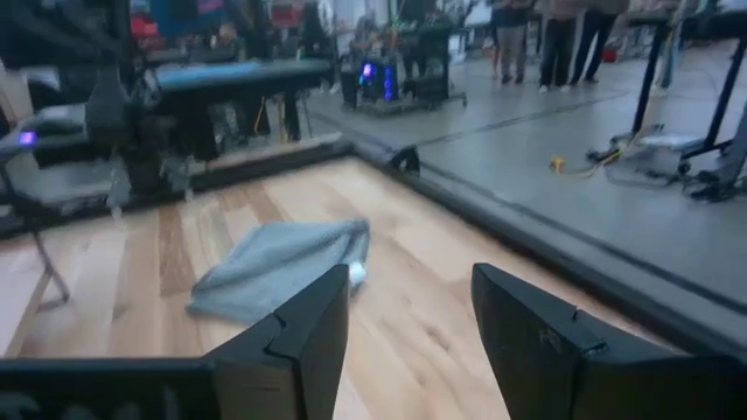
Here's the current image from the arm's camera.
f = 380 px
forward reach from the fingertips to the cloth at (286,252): 282 mm
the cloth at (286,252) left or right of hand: left
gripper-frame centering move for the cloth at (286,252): left by 109 mm, down by 135 mm
